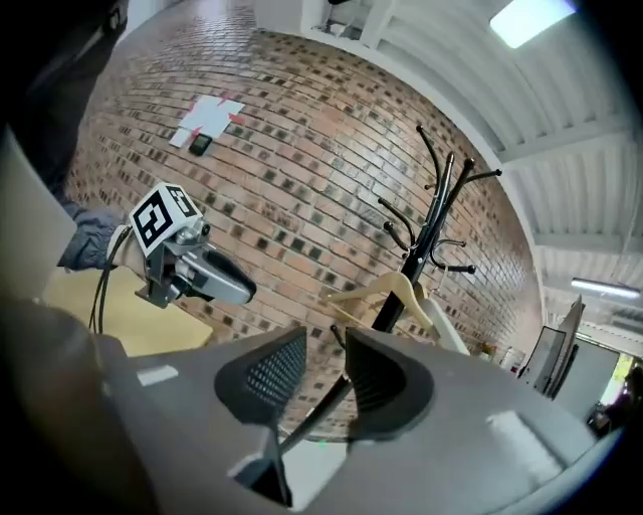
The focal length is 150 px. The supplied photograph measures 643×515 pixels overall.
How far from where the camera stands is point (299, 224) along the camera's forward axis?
56.1 cm

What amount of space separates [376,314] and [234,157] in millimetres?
899

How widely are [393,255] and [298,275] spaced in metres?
0.41

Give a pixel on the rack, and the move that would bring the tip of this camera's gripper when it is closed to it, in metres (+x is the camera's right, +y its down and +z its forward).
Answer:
(428, 231), offset (0.274, -0.112, 0.241)

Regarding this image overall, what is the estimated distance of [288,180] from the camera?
539 millimetres

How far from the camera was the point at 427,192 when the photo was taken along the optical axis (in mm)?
638

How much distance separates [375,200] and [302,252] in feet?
1.20

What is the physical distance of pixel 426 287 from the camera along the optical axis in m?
0.68

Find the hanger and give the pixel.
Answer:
(396, 291)

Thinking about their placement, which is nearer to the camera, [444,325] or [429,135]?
[444,325]

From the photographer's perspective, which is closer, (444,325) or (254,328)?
(444,325)

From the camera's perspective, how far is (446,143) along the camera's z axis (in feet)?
2.09

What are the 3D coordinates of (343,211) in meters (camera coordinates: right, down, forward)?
(0.071, -0.169, 0.582)

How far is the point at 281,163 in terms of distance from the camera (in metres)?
0.53

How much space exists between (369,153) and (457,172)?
596mm

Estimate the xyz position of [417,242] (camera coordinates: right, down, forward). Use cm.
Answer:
(23.9, -3.1, 35.8)

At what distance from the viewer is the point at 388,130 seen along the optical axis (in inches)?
22.88

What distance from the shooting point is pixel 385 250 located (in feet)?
2.05
